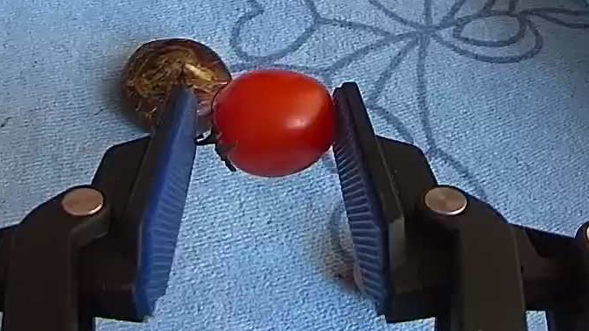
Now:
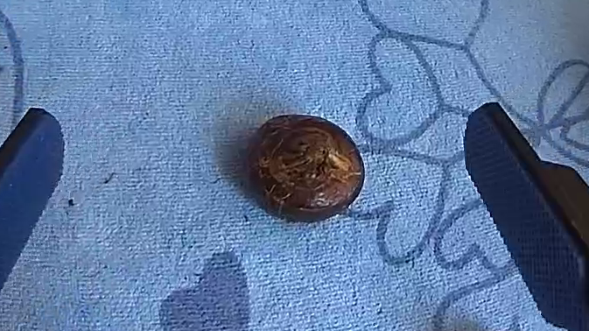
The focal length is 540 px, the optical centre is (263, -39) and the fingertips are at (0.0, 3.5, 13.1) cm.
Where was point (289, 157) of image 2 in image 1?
[151, 73]
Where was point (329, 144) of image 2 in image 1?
[189, 57]
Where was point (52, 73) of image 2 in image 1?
out of view
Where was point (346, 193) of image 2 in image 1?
[212, 102]
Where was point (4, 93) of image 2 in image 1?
out of view
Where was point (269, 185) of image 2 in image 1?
[136, 102]
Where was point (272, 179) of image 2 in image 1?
[139, 96]
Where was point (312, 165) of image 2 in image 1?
[171, 76]
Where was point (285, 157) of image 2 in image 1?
[148, 73]
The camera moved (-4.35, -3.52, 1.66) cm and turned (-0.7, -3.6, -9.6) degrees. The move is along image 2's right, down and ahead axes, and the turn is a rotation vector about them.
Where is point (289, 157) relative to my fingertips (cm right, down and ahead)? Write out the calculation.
Match in image 1: (151, 73)
Lens distortion: small
Corrected for the turn = (151, 73) rotated by (0.7, 3.6, 9.6) degrees = (170, 48)
Disparity in x = 170 - 289 = -119 px
Pixels from centre = 170 - 263 = -93 px
Depth = (focal length · move right - pixels from centre · move ahead) / disparity = (540 · (-4.35) - (-93) · 1.66) / (-119) = (-2349 - (-154.38)) / (-119) = -2194.62 / (-119) = 18.4 cm
Right of the camera ≈ 0.9 cm
Down from the camera ≈ 7.1 cm
From the fingertips = (right, down, depth) - fingertips = (0.9, 7.1, 18.4) - (0.0, 3.5, 13.1) = (0.9, 3.6, 5.3) cm
Between the fingers? no
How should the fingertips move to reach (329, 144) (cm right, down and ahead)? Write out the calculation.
Match in image 1: (189, 57)
Lens distortion: small
Corrected for the turn = (189, 57) rotated by (0.7, 3.6, 9.6) degrees = (209, 39)
Disparity in x = 209 - 329 = -120 px
Pixels from centre = 209 - 263 = -54 px
Depth = (focal length · move right - pixels from centre · move ahead) / disparity = (540 · (-4.35) - (-54) · 1.66) / (-120) = (-2349 - (-89.64)) / (-120) = -2259.36 / (-120) = 18.8 cm
Right of the camera ≈ 2.4 cm
Down from the camera ≈ 6.7 cm
From the fingertips = (right, down, depth) - fingertips = (2.4, 6.7, 18.8) - (0.0, 3.5, 13.1) = (2.4, 3.2, 5.7) cm
Between the fingers? no
